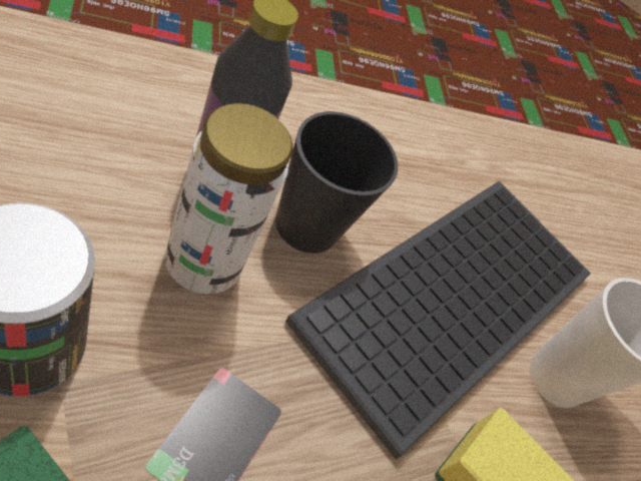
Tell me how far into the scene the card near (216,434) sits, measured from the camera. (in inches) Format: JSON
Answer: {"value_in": 16.3}
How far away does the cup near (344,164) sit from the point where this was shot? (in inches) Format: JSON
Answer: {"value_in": 20.6}
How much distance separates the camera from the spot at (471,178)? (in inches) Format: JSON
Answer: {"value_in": 25.9}
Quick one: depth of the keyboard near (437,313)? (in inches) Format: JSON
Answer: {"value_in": 20.3}
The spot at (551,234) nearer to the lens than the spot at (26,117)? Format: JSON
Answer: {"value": false}
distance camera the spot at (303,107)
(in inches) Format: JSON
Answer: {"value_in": 24.8}
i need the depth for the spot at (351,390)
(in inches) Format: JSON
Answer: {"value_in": 17.9}
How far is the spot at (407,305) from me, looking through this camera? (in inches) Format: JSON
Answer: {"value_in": 20.1}
